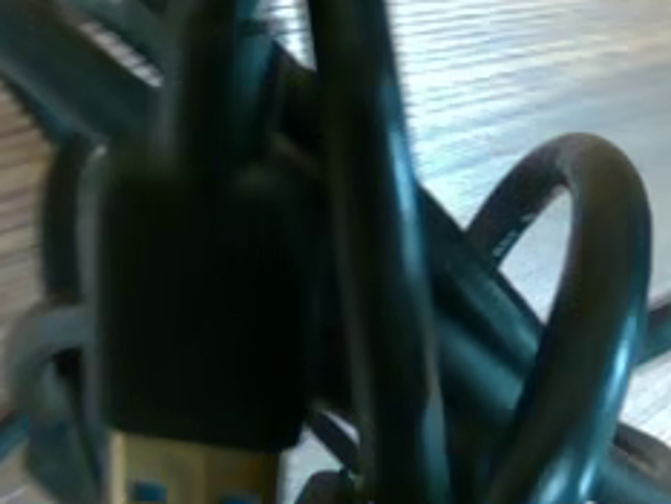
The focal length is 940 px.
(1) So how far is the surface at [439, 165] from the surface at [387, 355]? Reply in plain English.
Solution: The distance separating the surface at [439, 165] and the surface at [387, 355] is roughly 18.4 cm.
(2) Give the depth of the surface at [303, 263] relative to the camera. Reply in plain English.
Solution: The surface at [303, 263] sits 8.5 cm from the camera.
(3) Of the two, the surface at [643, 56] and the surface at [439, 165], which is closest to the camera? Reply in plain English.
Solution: From the camera's viewpoint, the closer of the surface at [643, 56] and the surface at [439, 165] is the surface at [439, 165].
